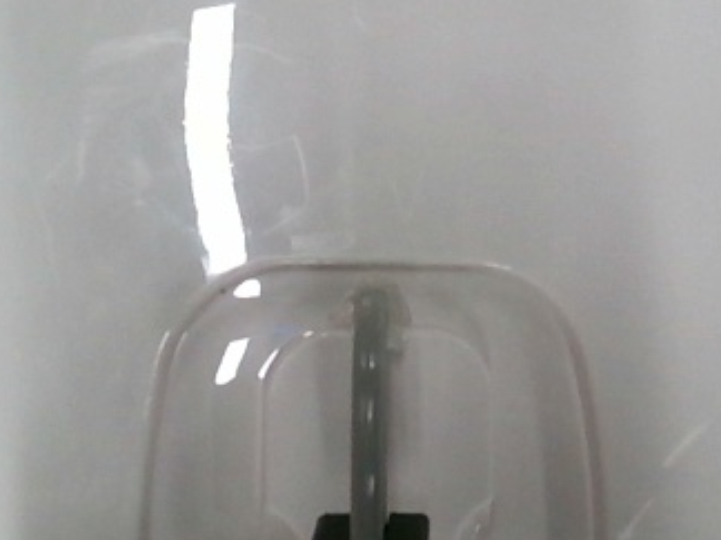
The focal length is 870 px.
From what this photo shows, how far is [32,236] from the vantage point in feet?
0.587

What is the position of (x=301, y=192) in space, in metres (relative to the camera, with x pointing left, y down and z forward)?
(0.012, -0.017, 0.187)

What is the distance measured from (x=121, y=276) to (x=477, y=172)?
0.259 feet

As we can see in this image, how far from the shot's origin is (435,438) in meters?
0.187

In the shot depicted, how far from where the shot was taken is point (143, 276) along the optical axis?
18.3 cm

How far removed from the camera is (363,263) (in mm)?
189

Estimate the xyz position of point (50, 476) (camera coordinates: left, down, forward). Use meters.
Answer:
(0.061, 0.041, 0.176)

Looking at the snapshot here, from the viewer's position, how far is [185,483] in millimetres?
184

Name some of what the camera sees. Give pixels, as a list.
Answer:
- clear recessed handle (372, 432)

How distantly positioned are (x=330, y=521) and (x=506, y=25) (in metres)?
0.111

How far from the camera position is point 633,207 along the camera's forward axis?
7.40 inches

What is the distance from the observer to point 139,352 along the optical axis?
18.3 centimetres

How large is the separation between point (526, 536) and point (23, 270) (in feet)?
0.390

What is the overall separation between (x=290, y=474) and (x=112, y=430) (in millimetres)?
38

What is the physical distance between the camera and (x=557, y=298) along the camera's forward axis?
7.48 inches
